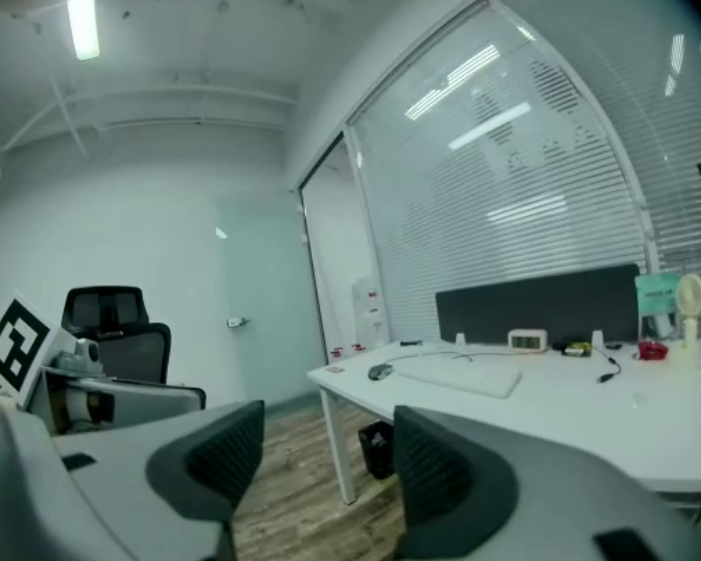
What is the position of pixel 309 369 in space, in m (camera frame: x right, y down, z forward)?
(-0.391, 0.868, 1.898)

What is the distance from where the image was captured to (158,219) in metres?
1.479

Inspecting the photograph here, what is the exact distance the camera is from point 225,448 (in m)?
0.051

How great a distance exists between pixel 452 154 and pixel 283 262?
162.6cm

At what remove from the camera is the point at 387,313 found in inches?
49.93

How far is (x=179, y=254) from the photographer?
1542 millimetres

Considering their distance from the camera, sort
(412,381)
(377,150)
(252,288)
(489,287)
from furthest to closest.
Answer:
(252,288) → (377,150) → (489,287) → (412,381)

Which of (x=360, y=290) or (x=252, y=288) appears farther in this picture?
(x=360, y=290)

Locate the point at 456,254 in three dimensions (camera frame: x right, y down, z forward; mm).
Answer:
(493, -127, 938)

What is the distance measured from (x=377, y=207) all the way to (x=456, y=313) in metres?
0.805

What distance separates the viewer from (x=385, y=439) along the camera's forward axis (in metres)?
1.003

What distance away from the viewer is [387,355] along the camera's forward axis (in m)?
0.936

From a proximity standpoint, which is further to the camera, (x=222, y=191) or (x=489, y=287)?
(x=222, y=191)

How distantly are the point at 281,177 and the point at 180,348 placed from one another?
2.044 meters

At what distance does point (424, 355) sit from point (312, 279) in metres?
1.456

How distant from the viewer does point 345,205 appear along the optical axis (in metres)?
2.922

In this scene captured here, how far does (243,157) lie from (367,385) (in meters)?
2.530

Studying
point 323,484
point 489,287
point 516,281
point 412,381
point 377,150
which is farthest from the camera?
point 377,150

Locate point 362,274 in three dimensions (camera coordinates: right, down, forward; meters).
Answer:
(0.160, -0.076, 2.832)

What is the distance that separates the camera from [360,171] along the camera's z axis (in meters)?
1.412

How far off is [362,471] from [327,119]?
2.634 m

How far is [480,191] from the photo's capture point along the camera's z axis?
83.0 centimetres

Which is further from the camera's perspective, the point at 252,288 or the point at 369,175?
the point at 252,288
